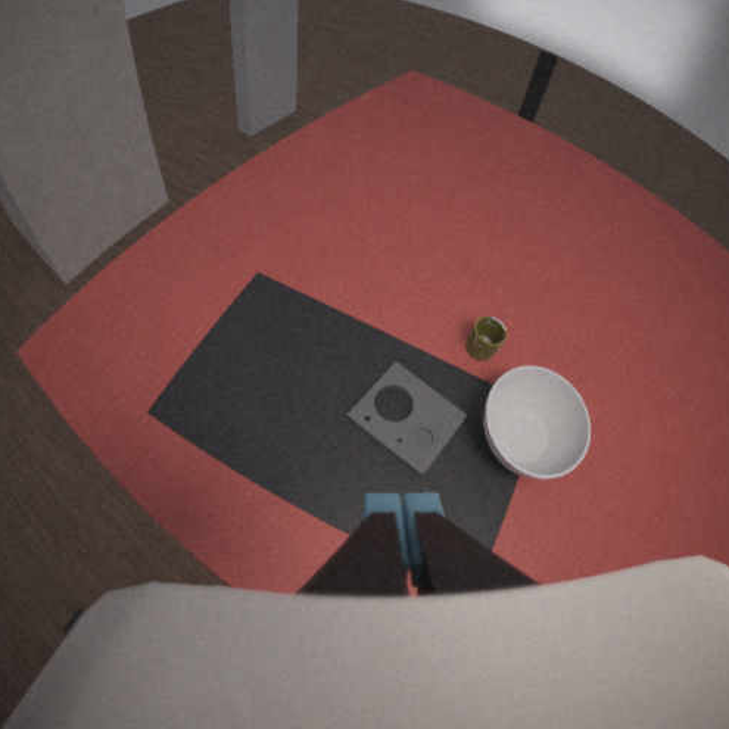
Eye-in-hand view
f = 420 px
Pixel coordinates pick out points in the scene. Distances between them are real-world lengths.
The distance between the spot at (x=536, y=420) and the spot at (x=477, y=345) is 100 mm.
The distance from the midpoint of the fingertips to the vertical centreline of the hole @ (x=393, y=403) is 144 mm.
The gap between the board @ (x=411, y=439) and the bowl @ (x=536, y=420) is 19 mm.
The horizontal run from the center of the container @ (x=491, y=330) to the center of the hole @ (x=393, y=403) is 122 mm.
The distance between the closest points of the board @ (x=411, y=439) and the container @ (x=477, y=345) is 63 mm.
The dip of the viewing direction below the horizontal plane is 62°.
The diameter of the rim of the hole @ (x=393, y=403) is 38 mm.
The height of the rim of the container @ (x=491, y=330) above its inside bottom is 31 mm.
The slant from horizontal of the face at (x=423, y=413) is 0°.
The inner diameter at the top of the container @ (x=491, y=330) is 31 mm.
